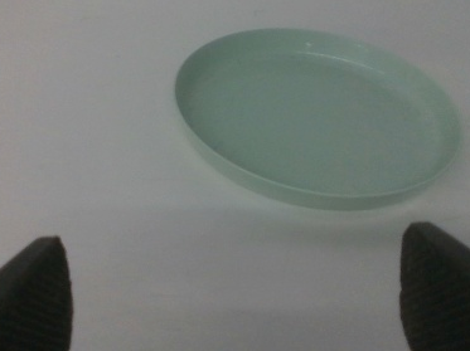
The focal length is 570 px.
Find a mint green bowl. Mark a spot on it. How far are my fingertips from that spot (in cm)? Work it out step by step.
Where the fingertips would meet: at (247, 264), depth ≈ 11.9 cm
Mint green bowl: at (319, 120), depth ≈ 37.8 cm
Ahead = object depth - fingertip depth = 37.8 - 11.9 = 25.9 cm
Right of the fingertips ≈ 5.6 cm
Down from the fingertips ≈ -3.3 cm
Straight-line distance = √(ahead² + right² + down²) = √(25.9² + 5.6² + (-3.3)²) = 26.7 cm
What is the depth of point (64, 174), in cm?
32.2
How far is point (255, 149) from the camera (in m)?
0.349
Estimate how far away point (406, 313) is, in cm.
11.6
